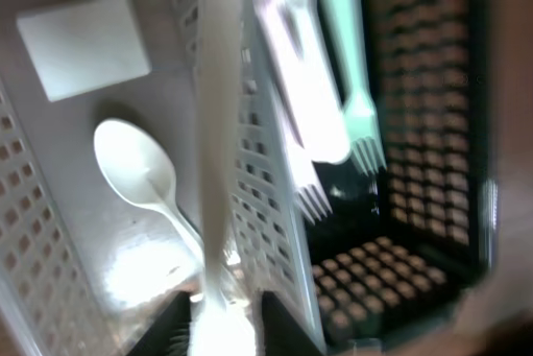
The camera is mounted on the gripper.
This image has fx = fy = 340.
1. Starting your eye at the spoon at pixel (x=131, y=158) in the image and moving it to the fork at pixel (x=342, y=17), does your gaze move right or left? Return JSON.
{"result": "right"}
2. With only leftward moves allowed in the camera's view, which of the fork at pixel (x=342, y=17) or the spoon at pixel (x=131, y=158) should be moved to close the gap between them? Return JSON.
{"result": "the fork"}
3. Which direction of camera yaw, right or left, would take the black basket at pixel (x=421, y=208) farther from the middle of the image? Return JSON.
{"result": "left"}
